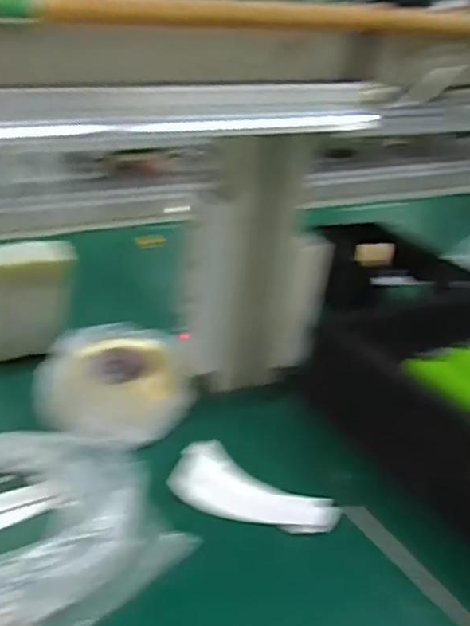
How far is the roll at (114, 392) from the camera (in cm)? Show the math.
Edge pixels: (32, 391), (195, 391)
True size ≈ 19.6 cm
Size in the image = 195 - 32 = 163 px
Focal length ≈ 620 px
Depth = focal length * true size / size in the image = 620 * 19.6 / 163 = 74.6 cm
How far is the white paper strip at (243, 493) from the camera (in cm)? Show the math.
Edge pixels: (180, 452), (332, 530)
True size ≈ 17.7 cm
Size in the image = sqrt((332 - 180)^2 + (530 - 452)^2) = 171 px
Depth = focal length * true size / size in the image = 620 * 17.7 / 171 = 64.2 cm
